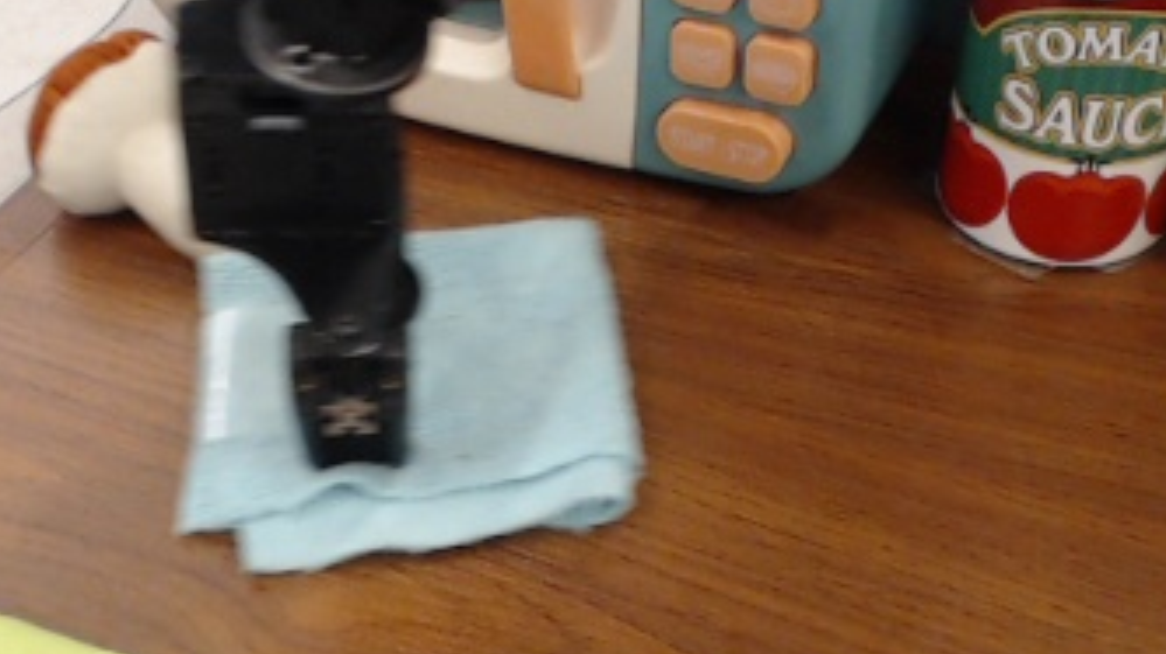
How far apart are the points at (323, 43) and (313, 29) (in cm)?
0.4
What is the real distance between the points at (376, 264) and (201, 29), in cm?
6.2
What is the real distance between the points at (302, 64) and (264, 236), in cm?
4.6
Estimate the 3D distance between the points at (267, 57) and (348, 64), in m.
0.02
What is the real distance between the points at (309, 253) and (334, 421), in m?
0.04
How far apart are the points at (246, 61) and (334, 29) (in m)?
0.02
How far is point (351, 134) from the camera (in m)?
0.46
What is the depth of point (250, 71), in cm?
44.6
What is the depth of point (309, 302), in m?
0.47
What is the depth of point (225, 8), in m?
0.46
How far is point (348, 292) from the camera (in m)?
0.47
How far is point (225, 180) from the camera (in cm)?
46.8
